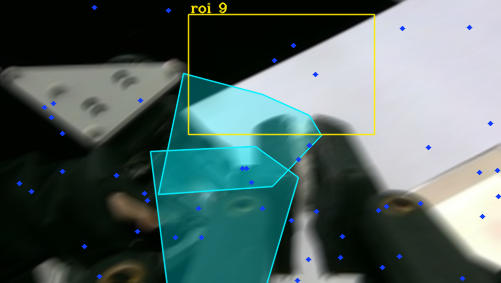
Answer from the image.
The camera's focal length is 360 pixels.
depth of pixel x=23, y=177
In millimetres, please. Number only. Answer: 373
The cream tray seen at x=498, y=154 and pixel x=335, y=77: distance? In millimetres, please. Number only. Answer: 230
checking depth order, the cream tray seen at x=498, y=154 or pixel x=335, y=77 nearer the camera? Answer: cream tray seen at x=498, y=154
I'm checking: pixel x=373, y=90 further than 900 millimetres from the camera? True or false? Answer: false
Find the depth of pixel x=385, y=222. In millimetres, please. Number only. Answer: 64
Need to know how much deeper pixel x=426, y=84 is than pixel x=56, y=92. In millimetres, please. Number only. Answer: 169
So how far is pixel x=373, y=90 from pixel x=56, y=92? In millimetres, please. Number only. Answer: 309
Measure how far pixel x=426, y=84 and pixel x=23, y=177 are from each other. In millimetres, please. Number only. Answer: 417
